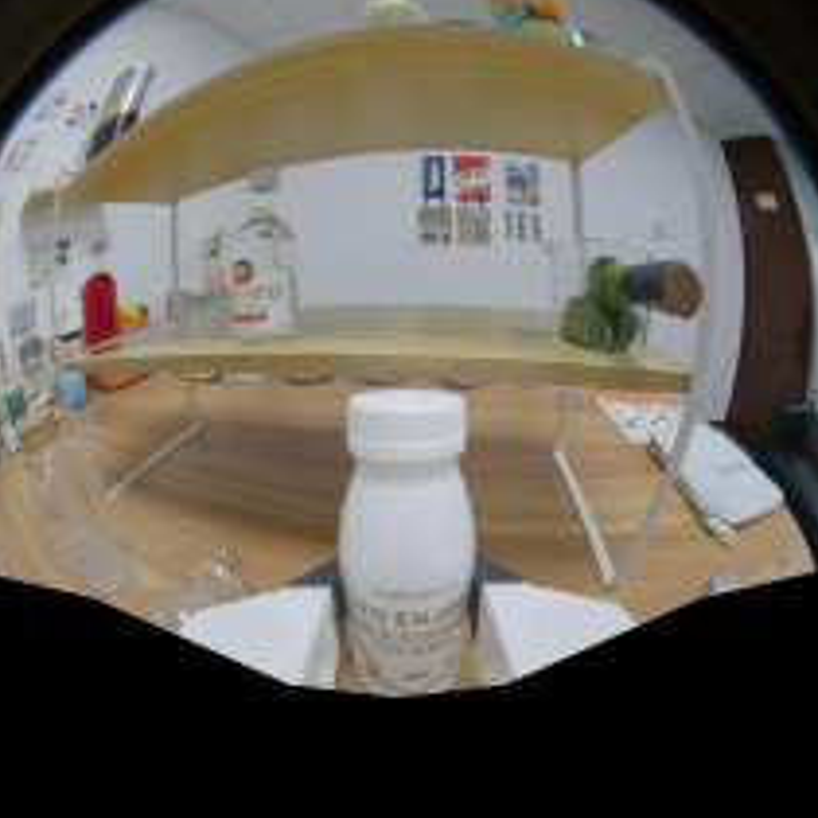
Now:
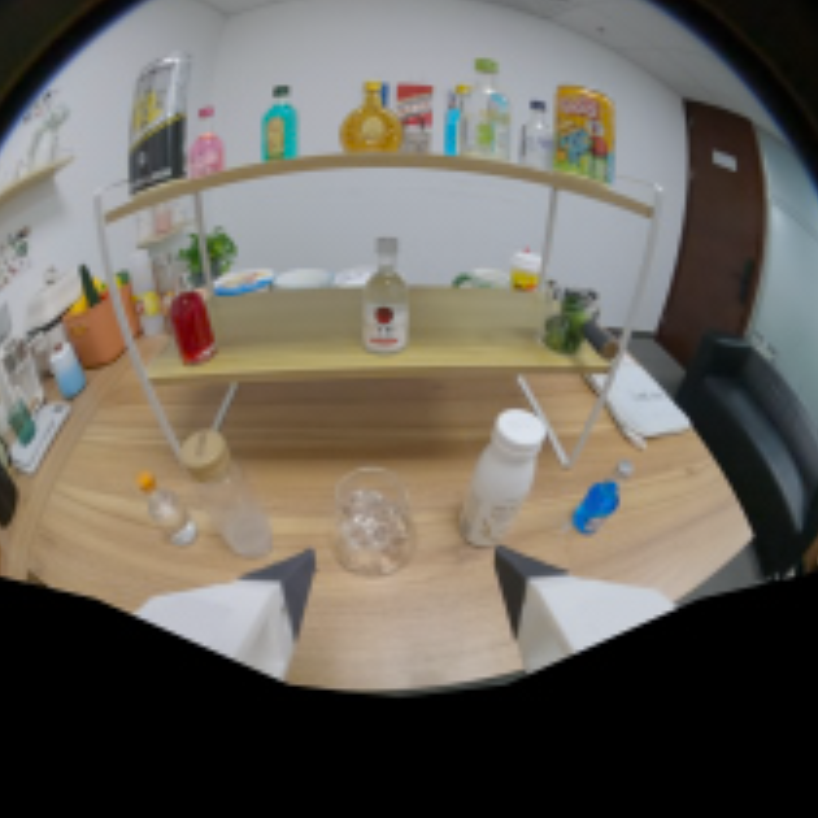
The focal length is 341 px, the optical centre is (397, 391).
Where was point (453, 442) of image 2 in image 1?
hidden
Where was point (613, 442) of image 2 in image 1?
[689, 540]
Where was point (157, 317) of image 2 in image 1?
hidden
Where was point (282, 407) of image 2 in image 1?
[228, 455]
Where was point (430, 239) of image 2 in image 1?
hidden
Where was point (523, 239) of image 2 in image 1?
hidden
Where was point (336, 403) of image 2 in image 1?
[290, 461]
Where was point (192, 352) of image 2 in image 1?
[92, 338]
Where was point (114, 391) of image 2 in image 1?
[103, 412]
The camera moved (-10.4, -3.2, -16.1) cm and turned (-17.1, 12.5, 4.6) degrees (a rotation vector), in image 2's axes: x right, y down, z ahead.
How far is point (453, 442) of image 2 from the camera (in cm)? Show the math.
Same point in image 1: hidden, so can't triangulate
Estimated depth ~ 43.7 cm
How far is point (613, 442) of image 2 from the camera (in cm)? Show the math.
Same point in image 1: (689, 540)
Lens distortion: too large to triangulate
Estimated depth ~ 43.5 cm
